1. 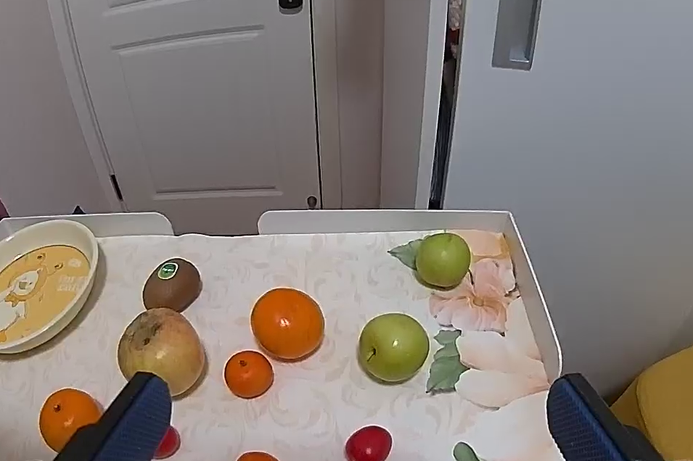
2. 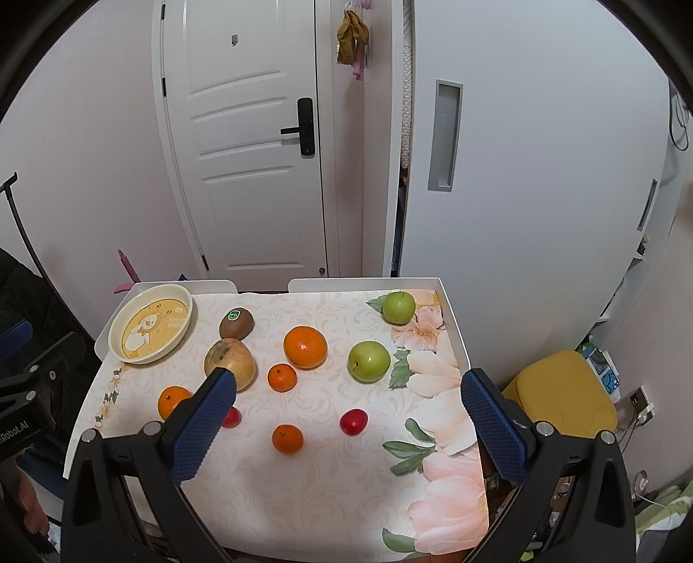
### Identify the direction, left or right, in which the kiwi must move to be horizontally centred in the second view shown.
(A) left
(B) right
B

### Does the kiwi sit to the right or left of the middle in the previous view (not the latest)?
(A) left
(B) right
A

